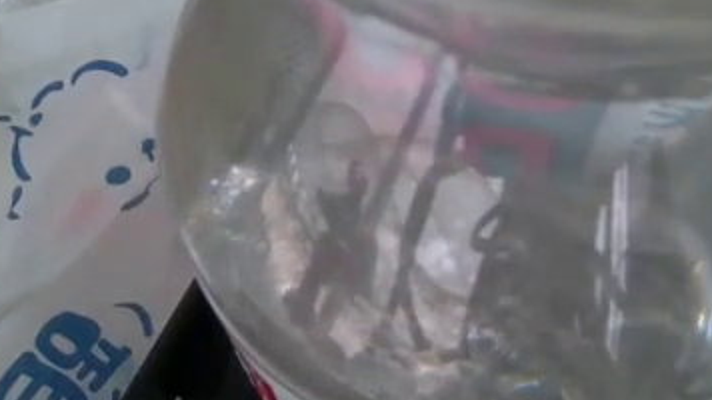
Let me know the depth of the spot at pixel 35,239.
The camera is separated from the spot at pixel 35,239 by 14.7 cm.

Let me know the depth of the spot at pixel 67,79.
The camera is separated from the spot at pixel 67,79 by 15.3 cm.

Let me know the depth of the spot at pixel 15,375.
The camera is separated from the spot at pixel 15,375 by 15.7 cm.

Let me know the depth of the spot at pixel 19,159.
The camera is separated from the spot at pixel 19,159 by 14.7 cm.

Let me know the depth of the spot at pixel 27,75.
The camera is separated from the spot at pixel 27,75 by 14.9 cm.

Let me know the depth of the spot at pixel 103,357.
The camera is separated from the spot at pixel 103,357 by 17.2 cm.

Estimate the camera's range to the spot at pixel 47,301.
The picture puts the spot at pixel 47,301 at a depth of 16.2 cm.

